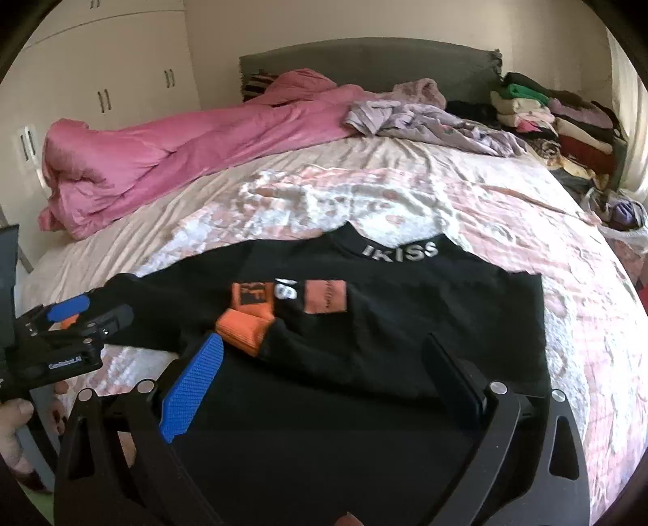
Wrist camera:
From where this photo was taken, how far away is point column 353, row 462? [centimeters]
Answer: Approx. 13.8 cm.
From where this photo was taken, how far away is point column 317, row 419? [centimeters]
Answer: Approx. 16.7 cm.
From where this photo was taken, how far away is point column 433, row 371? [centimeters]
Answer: Approx. 9.1 cm.
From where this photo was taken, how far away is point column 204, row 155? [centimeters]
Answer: Approx. 70.4 cm.
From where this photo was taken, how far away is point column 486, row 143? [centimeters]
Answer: Approx. 64.3 cm.
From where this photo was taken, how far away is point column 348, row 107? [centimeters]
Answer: Approx. 83.7 cm.
